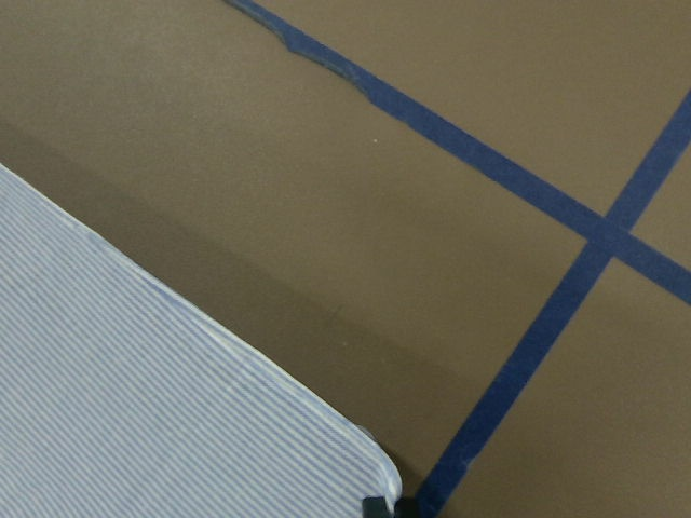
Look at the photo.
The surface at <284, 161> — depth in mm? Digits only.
198

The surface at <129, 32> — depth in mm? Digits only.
213

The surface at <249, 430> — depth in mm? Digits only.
183

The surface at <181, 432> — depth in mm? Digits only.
186

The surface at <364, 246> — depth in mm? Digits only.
190

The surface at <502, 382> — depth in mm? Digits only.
179

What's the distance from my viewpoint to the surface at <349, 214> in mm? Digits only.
193

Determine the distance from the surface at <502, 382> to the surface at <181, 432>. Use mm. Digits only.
119

